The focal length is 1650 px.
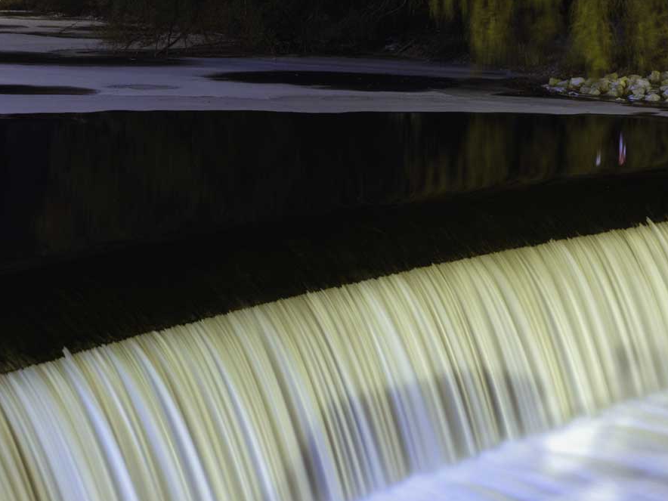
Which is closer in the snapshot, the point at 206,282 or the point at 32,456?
the point at 32,456

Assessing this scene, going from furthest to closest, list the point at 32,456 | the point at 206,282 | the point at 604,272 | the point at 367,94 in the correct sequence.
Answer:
the point at 367,94, the point at 604,272, the point at 206,282, the point at 32,456

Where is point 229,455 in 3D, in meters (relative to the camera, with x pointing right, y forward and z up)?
(-0.54, 8.69, -1.06)

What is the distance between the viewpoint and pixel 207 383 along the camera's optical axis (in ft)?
28.7

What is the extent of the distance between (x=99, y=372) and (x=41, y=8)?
48.7 meters

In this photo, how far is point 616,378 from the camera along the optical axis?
1128cm

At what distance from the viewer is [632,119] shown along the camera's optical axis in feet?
70.7

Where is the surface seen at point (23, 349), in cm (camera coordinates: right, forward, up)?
(-148, 807, -47)

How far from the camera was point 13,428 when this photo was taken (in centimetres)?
777

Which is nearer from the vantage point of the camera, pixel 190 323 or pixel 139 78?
pixel 190 323

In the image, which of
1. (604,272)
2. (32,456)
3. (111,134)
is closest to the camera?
(32,456)

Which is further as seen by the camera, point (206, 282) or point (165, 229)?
point (165, 229)

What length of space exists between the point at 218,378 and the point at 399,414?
4.58ft

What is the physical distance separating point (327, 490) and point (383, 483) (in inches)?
18.4

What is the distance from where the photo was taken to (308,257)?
395 inches

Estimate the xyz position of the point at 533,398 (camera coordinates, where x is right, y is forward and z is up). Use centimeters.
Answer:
(129, 1064, -96)

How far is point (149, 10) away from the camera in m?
32.2

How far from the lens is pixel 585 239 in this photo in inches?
457

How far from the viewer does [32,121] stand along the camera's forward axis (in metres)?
19.6

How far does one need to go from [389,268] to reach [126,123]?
32.0 ft

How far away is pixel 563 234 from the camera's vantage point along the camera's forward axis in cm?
1155

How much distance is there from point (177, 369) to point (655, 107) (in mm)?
16079

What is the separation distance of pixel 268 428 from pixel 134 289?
3.40 ft
